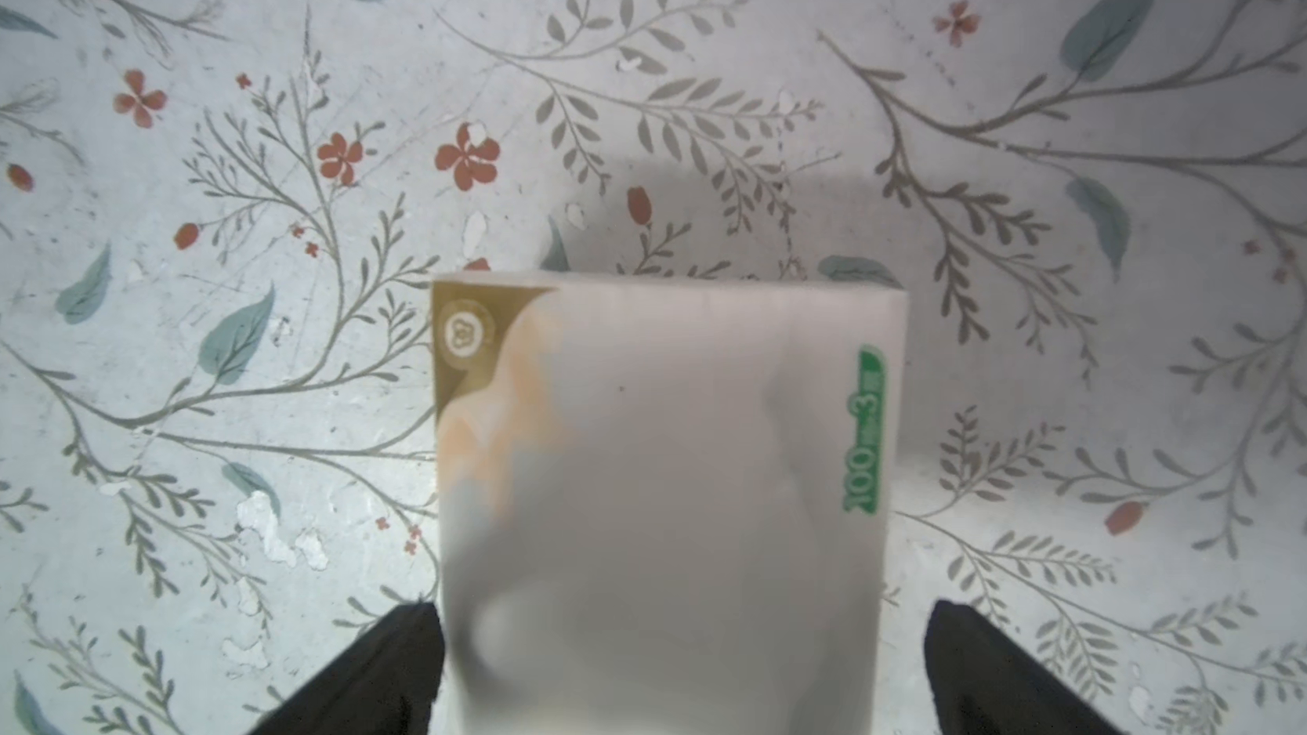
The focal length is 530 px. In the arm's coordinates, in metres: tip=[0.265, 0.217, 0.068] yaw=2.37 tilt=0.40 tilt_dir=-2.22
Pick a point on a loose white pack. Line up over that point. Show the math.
Loose white pack: at (670, 448)
Spot straight below the gripper: (685, 639)
Error right in the image ≈ -0.002 m
Error up in the image ≈ 0.033 m
Image right, in the arm's axes = (cos(yaw), sin(yaw)) = (cos(2.37), sin(2.37)) = (-0.717, 0.697)
Image up, in the arm's axes = (-sin(yaw), cos(yaw)) = (-0.697, -0.717)
Move = error right * image right + error up * image up = -0.002 * (-0.717, 0.697) + 0.033 * (-0.697, -0.717) = (-0.022, -0.025) m
Target = tip + move = (0.265, 0.217) + (-0.022, -0.025) = (0.243, 0.192) m
Distance to move = sqrt((-0.022)^2 + (-0.025)^2) = 0.033 m
Lined up to begin with (within 0.02 m)? 0.033 >= 0.02, so no
